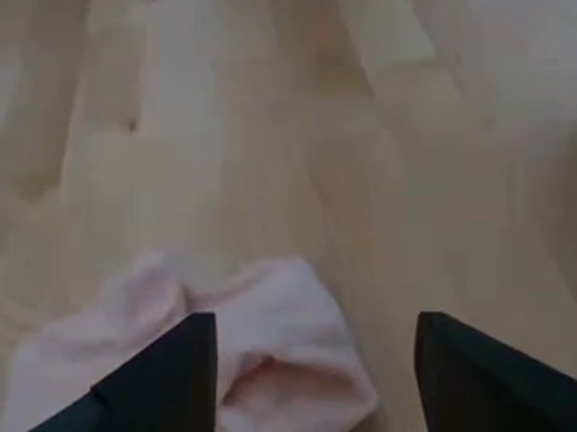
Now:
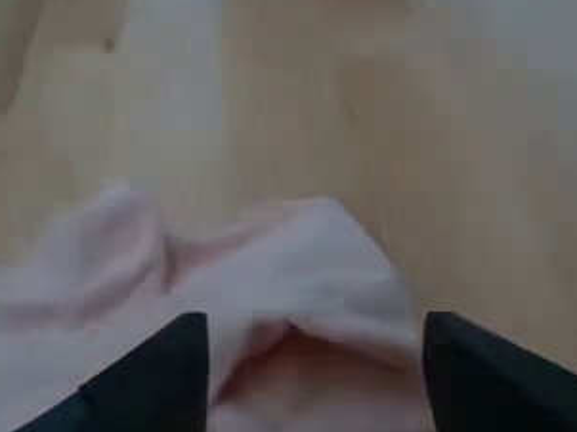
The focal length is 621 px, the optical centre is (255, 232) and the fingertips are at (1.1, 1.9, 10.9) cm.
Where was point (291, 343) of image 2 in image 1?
[268, 366]
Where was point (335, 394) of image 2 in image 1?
[298, 397]
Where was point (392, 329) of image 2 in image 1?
[338, 354]
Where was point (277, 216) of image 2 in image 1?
[264, 273]
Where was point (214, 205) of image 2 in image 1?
[219, 263]
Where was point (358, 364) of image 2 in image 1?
[313, 378]
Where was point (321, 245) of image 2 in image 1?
[292, 295]
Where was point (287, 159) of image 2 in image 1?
[271, 226]
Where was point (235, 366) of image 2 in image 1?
[233, 382]
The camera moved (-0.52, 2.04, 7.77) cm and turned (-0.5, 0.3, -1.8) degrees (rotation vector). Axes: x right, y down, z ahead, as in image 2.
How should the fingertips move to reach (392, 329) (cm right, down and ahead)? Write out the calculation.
In image 1: (338, 354)
Lens distortion: small
With the camera's turn undone = (338, 354) rotated by (0.5, -0.3, 1.8) degrees = (331, 351)
Shift in x = 331 - 392 = -61 px
Pixels from centre = 331 - 255 = 76 px
Depth = (focal length × move right - pixels from centre × move ahead) / shift = (621 × (-0.52) - 76 × 7.77) / (-61) = (-322.92 - 590.52) / (-61) = -913.44 / (-61) = 15.0 cm
Right of the camera = (x - centre x) × depth / focal length = (392 - 255) × 15.0 / 621 = 3.3 cm
Down from the camera = (y - centre y) × depth / focal length = (329 - 232) × 15.0 / 621 = 2.3 cm
From the fingertips = (right, down, depth) - fingertips = (3.3, 2.3, 15.0) - (1.1, 1.9, 10.9) = (2.2, 0.4, 4.1) cm
If I closed now, would that point be between the fingertips? no
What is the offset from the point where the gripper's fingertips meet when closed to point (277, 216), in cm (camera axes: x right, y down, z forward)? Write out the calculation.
In image 1: (264, 273)
Lens distortion: small
With the camera's turn undone = (264, 273) rotated by (0.5, -0.3, 1.8) degrees = (260, 268)
Shift in y = 268 - 216 = 52 px
Pixels from centre = 268 - 232 = 36 px
Depth = (focal length × move down - pixels from centre × move ahead) / shift = (621 × 2.04 - 36 × 7.77) / 52 = (1266.84 - 279.72) / 52 = 987.12 / 52 = 19.0 cm
Right of the camera = (x - centre x) × depth / focal length = (277 - 255) × 19.0 / 621 = 0.7 cm
Down from the camera = (y - centre y) × depth / focal length = (216 - 232) × 19.0 / 621 = -0.5 cm
From the fingertips = (right, down, depth) - fingertips = (0.7, -0.5, 19.0) - (1.1, 1.9, 10.9) = (-0.4, -2.4, 8.1) cm
If I closed now, would that point be between the fingertips? no
